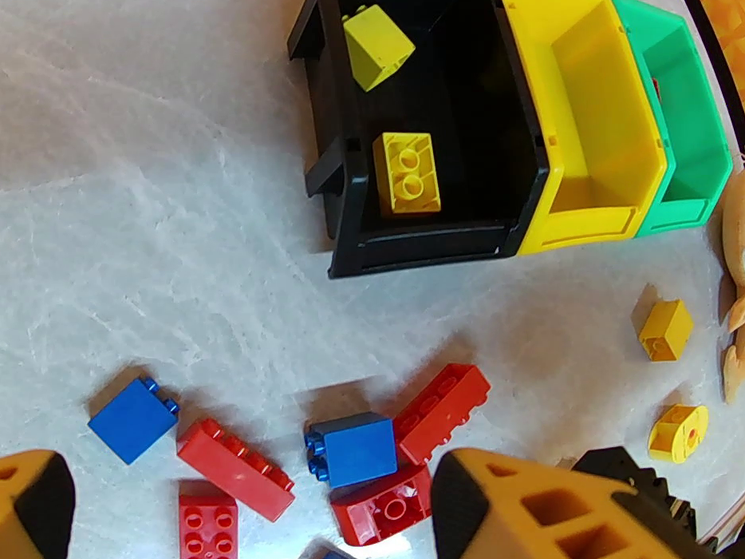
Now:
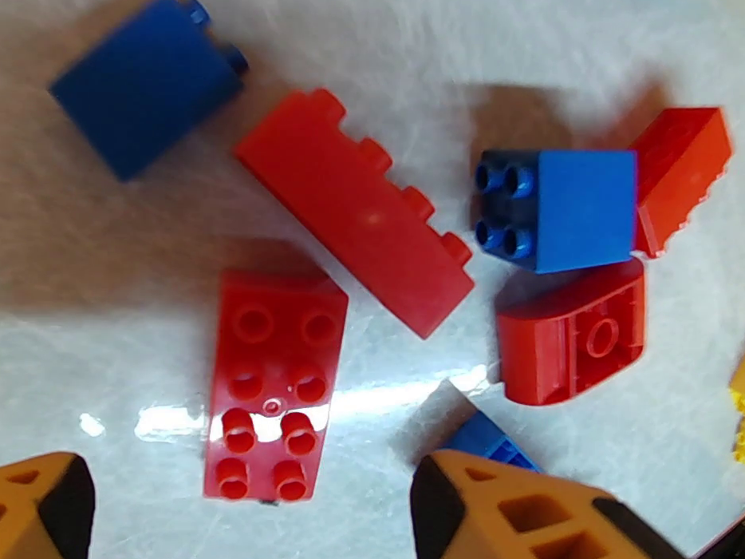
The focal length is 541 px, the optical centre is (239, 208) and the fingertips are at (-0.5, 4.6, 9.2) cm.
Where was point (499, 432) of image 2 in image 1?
out of view
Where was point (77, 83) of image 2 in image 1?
[99, 418]
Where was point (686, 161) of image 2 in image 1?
[442, 407]
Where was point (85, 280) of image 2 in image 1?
[112, 504]
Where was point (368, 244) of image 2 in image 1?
[238, 487]
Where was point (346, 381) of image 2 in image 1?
[249, 542]
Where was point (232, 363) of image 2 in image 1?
[187, 537]
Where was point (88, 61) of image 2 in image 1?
[103, 409]
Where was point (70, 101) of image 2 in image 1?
[96, 428]
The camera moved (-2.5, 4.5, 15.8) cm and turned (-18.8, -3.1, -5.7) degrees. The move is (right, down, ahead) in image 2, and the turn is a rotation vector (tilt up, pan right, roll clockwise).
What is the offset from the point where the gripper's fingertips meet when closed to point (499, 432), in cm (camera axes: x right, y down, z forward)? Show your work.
Same point in image 1: out of view, so can't triangulate
Estimated depth ≈ 13.8 cm
Right of the camera ≈ 7.9 cm
Down from the camera ≈ 6.8 cm
Offset = (right, down, depth) - fingertips = (7.9, 6.8, 13.8) - (-0.5, 4.6, 9.2) = (8.4, 2.2, 4.6) cm
Between the fingers? no
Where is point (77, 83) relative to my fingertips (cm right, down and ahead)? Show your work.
Same point in image 1: (99, 418)
Lens distortion: too large to triangulate
Estimated depth ≈ 12.4 cm
Right of the camera ≈ -3.9 cm
Down from the camera ≈ -3.0 cm
Offset = (right, down, depth) - fingertips = (-3.9, -3.0, 12.4) - (-0.5, 4.6, 9.2) = (-3.4, -7.6, 3.2) cm
Between the fingers? no
